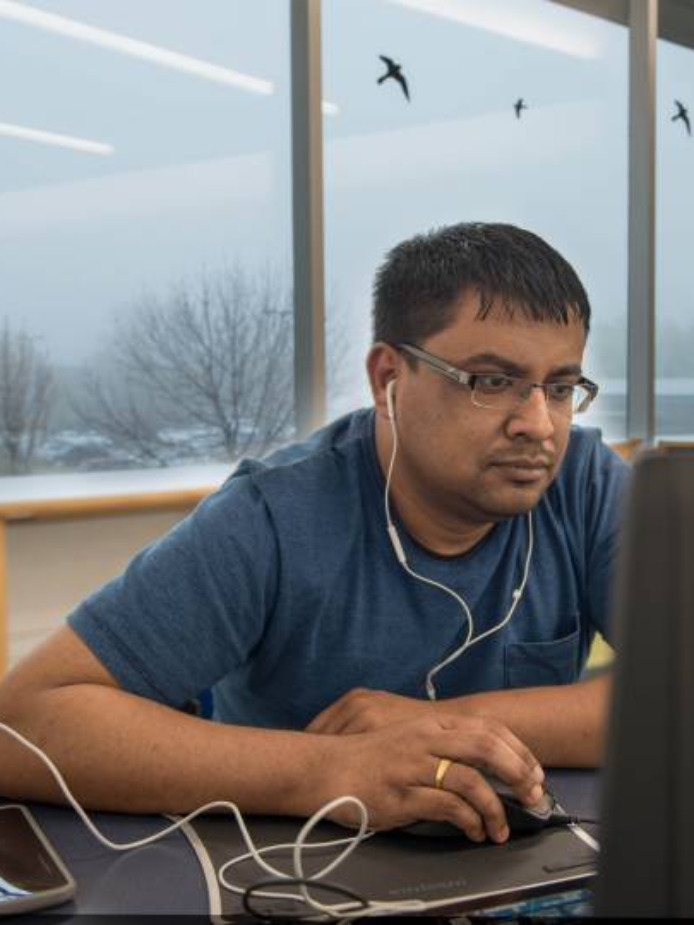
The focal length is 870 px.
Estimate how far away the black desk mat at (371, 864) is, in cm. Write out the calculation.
Edge pixels: (202, 866), (595, 866)
Physical size ≈ 31.7 cm
Apparent size = 595 − 202 = 393 px
Distance from the camera = focal length × physical size ÷ apparent size = 870 × 31.7 ÷ 393 = 70.2 cm
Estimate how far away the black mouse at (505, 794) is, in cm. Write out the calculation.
Edge pixels: (399, 829), (574, 822)
Physical size ≈ 15.1 cm
Apparent size = √((574 − 399)² + (829 − 822)²) = 175 px
Distance from the camera = focal length × physical size ÷ apparent size = 870 × 15.1 ÷ 175 = 75.1 cm
